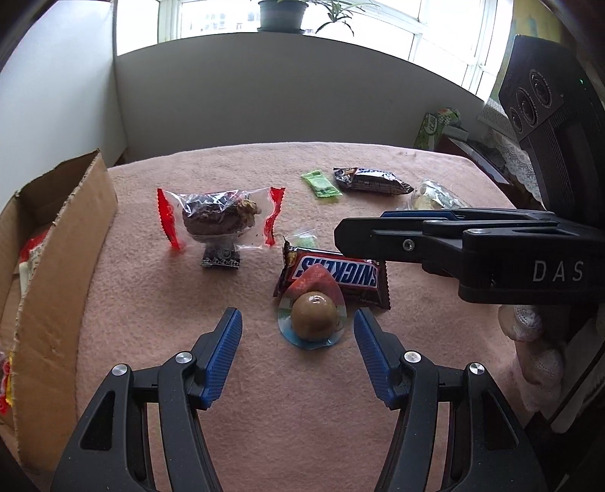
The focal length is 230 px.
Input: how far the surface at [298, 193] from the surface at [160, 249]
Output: 5.3 inches.
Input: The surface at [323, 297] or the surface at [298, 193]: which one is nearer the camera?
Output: The surface at [323, 297].
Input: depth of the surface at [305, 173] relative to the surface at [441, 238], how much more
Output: 7.0 inches.
